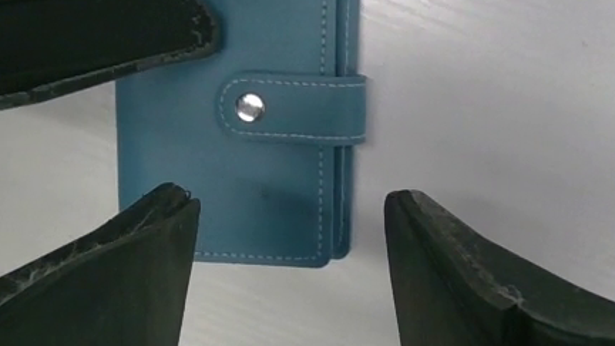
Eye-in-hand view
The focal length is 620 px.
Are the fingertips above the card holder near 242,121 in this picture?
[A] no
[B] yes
A
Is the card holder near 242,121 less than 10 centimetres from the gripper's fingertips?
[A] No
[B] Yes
B
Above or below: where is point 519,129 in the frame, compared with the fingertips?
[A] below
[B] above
B
